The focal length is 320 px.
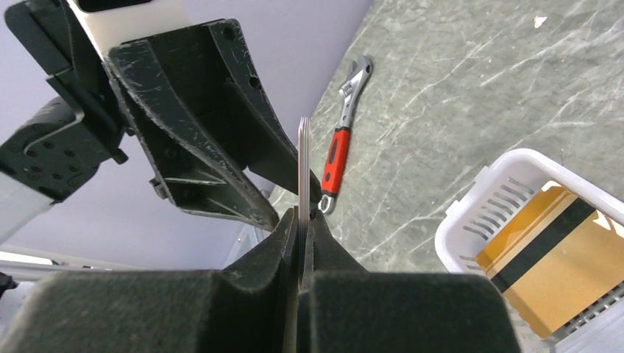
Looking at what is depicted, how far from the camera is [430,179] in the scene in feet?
1.112

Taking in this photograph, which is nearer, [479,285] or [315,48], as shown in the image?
[479,285]

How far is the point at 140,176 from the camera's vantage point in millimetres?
619

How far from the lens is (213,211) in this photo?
0.193 metres

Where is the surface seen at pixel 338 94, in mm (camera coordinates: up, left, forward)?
(141, -36, 561)

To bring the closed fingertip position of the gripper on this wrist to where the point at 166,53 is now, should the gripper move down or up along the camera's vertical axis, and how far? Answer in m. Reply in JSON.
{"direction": "up", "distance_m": 0.085}

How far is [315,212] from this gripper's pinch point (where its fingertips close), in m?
0.014

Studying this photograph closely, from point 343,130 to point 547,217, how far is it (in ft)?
1.003

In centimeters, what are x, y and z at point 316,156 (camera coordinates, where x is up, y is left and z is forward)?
(3.3, 0.3, 56.4)

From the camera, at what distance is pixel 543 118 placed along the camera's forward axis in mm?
259

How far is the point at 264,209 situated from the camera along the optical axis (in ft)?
0.545

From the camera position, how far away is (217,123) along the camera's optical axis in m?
0.197

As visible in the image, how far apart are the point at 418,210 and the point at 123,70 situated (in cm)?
28.9

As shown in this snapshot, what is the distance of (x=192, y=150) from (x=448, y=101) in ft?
0.932

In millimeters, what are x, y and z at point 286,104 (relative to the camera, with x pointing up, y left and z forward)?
(137, 61, 622)

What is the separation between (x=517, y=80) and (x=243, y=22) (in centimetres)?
42.8

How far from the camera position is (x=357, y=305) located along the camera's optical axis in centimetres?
3.1

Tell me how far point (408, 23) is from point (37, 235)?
771 mm

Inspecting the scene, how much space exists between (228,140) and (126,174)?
1.671 feet

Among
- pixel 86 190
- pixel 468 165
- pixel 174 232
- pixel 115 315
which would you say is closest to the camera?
pixel 115 315

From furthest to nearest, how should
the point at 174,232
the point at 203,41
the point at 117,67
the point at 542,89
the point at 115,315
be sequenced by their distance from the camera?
1. the point at 174,232
2. the point at 542,89
3. the point at 203,41
4. the point at 117,67
5. the point at 115,315

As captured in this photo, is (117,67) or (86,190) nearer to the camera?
(117,67)

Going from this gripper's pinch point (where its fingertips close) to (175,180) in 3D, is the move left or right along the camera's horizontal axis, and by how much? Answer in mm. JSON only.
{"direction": "left", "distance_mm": 80}

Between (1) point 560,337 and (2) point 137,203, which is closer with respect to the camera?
(1) point 560,337

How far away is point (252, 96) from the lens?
0.190 metres

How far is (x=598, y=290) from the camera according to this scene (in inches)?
7.50

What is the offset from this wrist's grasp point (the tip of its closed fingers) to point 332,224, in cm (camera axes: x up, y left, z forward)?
(-5.3, -2.8, 31.5)
